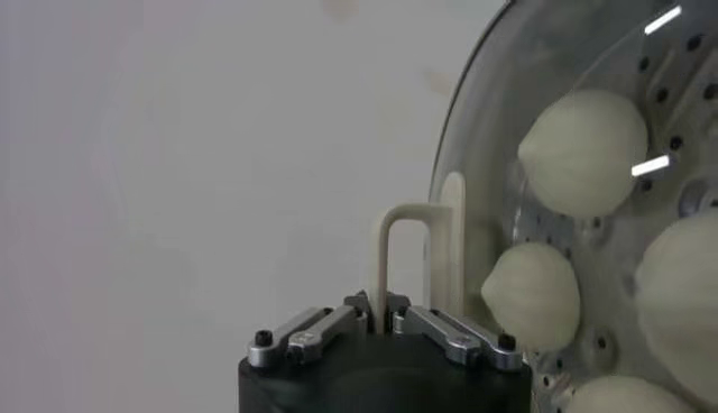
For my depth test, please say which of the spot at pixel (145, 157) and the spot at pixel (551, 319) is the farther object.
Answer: spot at pixel (145, 157)
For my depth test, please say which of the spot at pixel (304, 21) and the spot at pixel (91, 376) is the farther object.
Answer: spot at pixel (304, 21)
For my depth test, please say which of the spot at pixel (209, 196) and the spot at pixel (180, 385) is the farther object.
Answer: spot at pixel (209, 196)
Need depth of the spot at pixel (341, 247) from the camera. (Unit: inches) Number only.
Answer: 19.6
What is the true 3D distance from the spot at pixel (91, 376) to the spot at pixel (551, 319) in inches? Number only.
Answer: 19.0
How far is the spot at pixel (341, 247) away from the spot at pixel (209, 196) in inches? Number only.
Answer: 7.5
